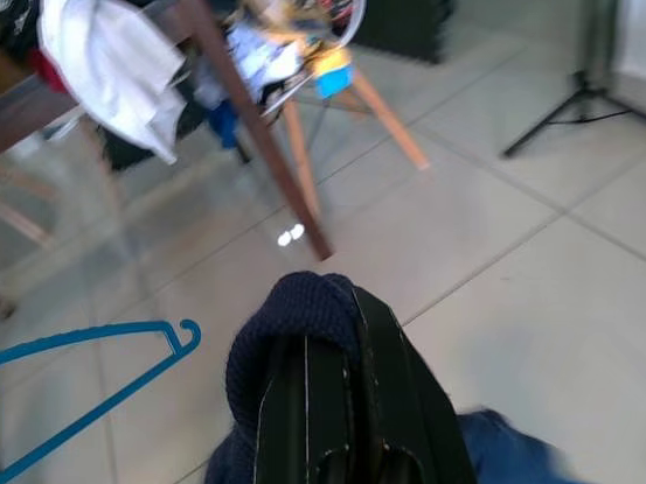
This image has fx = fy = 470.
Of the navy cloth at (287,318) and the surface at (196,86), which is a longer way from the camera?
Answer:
surface at (196,86)
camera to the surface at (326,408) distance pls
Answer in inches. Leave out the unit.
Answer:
2.7
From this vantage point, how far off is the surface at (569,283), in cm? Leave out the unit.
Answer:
88.4
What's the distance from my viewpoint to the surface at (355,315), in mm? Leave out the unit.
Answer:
84
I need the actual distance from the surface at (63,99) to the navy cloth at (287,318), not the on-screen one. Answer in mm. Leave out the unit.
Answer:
774
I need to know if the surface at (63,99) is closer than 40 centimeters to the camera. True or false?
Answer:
False.
